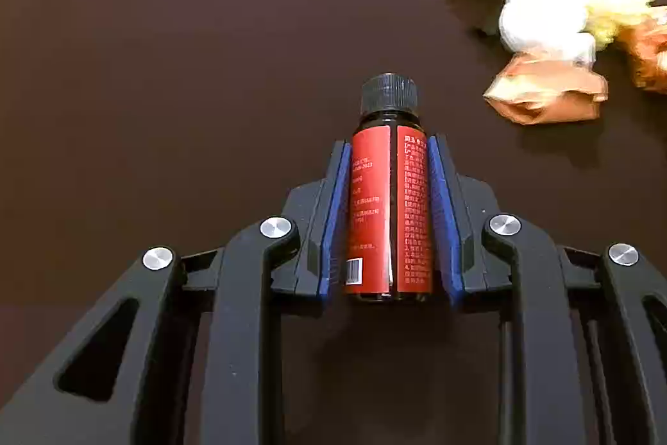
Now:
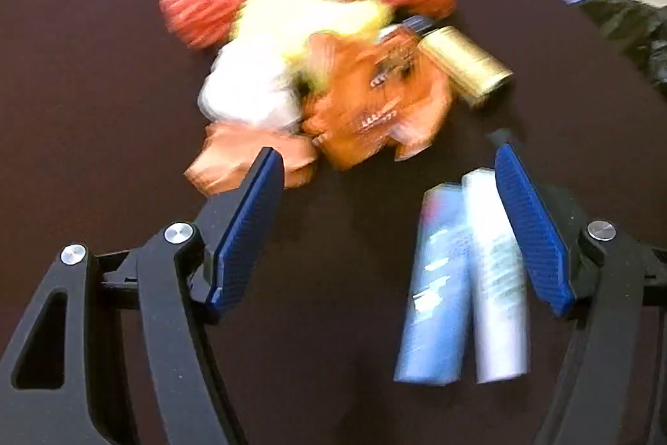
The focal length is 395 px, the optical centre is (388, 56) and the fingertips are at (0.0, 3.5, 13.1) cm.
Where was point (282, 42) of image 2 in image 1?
out of view
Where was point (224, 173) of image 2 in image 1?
[543, 99]
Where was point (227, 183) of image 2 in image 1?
[549, 108]
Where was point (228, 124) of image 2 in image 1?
[533, 55]
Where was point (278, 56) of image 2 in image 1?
[579, 3]
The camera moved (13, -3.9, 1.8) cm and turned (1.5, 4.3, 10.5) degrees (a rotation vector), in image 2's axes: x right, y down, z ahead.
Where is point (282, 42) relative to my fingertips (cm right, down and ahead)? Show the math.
Match in image 1: out of view, so can't triangulate
Depth ~ 17.7 cm
Right of the camera ~ -4.9 cm
Down from the camera ~ -0.7 cm
From the fingertips = (right, down, depth) - fingertips = (-4.9, -0.7, 17.7) - (0.0, 3.5, 13.1) = (-4.9, -4.2, 4.6) cm
Would closing now pinch that exact spot? no
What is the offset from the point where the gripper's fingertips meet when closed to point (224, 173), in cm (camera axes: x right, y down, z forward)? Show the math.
Match in image 1: (543, 99)
Lens distortion: too large to triangulate
Depth ~ 15.2 cm
Right of the camera ~ -7.0 cm
Down from the camera ~ 5.0 cm
From the fingertips = (right, down, depth) - fingertips = (-7.0, 5.0, 15.2) - (0.0, 3.5, 13.1) = (-7.0, 1.5, 2.1) cm
Would closing now pinch that exact spot? no
